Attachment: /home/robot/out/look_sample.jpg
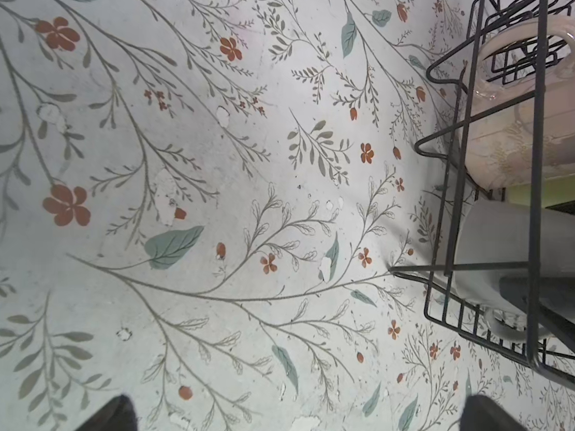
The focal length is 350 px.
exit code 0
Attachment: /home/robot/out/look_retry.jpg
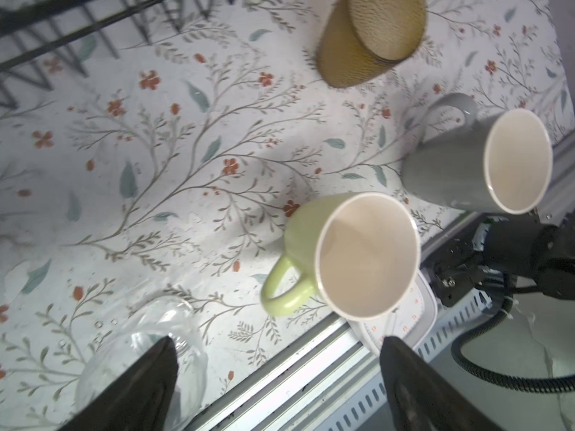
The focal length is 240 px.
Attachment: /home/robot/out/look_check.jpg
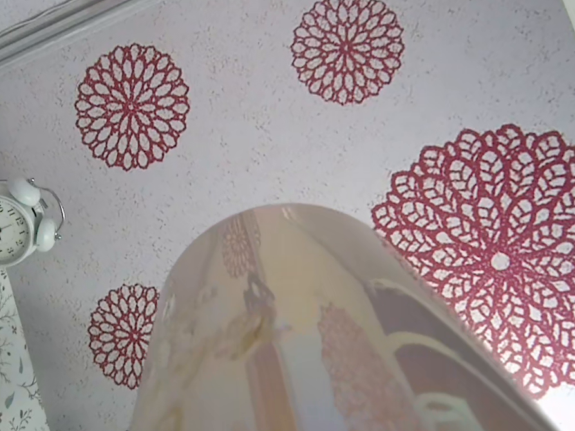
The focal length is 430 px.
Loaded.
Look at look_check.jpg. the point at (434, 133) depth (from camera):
0.76 metres
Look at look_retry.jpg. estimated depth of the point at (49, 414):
0.20 metres
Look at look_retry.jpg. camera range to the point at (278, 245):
0.25 metres
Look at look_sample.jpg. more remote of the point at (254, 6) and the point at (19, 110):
the point at (254, 6)
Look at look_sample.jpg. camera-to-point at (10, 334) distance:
0.15 metres
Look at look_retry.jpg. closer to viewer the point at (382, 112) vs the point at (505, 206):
the point at (505, 206)
